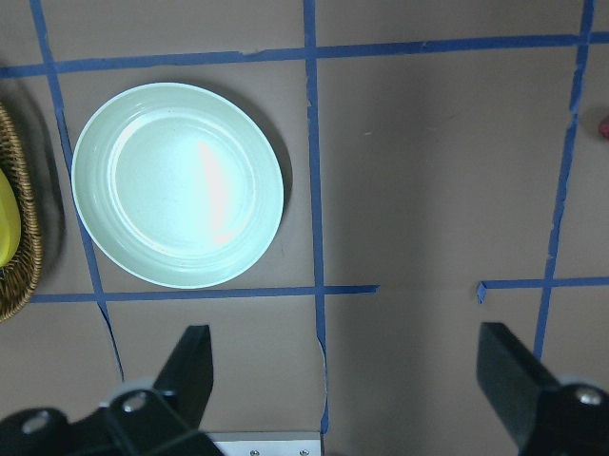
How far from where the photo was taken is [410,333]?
0.492 metres

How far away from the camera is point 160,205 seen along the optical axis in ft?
1.444

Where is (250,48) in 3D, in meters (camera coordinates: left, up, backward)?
(0.054, 0.158, -0.395)

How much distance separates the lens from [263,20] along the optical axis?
1.268 feet

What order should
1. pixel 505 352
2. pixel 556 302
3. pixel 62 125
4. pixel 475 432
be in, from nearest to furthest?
pixel 505 352 → pixel 62 125 → pixel 556 302 → pixel 475 432

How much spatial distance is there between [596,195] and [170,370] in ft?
1.484

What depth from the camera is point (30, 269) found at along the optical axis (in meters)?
0.440

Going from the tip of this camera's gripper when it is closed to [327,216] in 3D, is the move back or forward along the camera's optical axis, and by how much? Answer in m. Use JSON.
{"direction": "forward", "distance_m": 0.288}

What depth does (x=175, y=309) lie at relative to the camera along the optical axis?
19.23 inches

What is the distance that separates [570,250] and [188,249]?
15.34 inches

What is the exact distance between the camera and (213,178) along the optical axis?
0.430m

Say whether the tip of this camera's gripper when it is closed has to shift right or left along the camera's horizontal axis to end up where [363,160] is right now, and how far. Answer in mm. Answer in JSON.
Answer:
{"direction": "right", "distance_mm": 38}

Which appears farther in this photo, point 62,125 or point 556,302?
point 556,302

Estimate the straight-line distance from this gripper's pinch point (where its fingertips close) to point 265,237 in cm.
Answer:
28.3

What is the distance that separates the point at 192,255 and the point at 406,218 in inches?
8.66

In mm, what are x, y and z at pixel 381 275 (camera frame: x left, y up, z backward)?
(-73, -53, -469)

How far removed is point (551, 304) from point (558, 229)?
0.285ft

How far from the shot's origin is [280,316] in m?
0.489

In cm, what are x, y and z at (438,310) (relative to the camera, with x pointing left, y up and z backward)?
(-13.6, -9.1, -48.1)

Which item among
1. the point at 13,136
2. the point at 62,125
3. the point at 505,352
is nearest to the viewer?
the point at 505,352

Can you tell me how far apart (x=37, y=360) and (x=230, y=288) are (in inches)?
9.95

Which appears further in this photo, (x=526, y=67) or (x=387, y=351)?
(x=387, y=351)

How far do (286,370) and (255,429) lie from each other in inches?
3.87

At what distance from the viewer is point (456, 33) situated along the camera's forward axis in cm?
38.6

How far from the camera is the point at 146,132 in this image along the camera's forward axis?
0.414 metres

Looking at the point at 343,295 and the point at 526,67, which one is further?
the point at 343,295

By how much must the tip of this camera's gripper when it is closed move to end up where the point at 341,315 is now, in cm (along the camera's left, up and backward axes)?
(-2.0, -6.0, -32.8)
